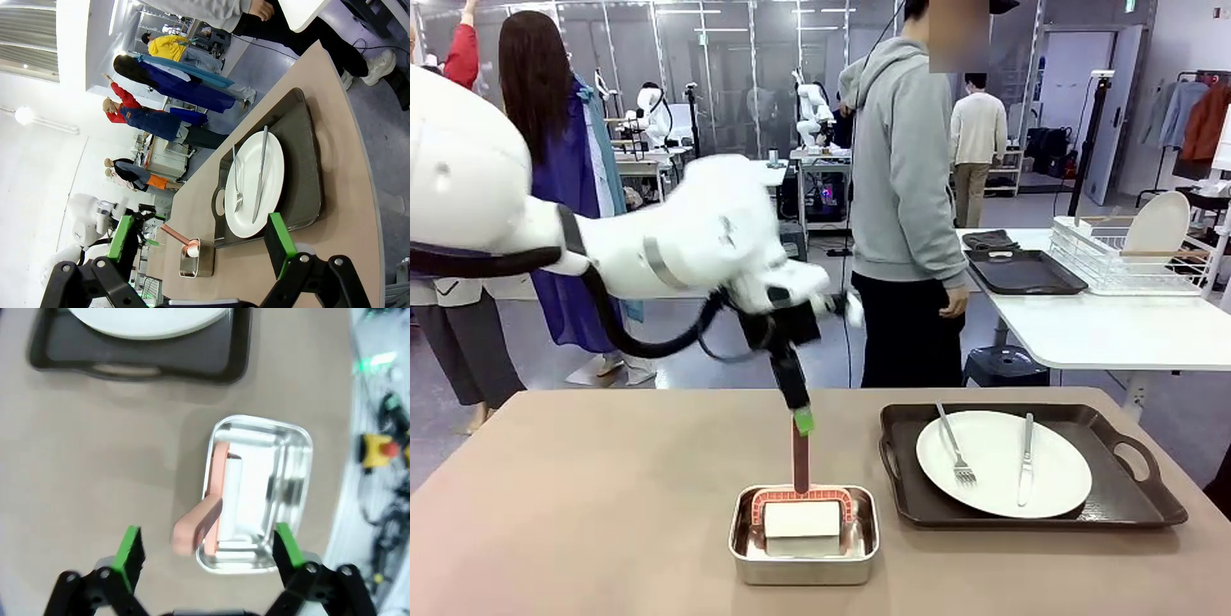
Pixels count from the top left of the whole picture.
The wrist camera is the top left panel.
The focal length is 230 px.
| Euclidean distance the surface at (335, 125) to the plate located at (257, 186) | 23.6 cm |
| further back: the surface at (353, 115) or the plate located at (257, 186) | The plate located at (257, 186) |
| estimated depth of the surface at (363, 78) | 114.0 cm |
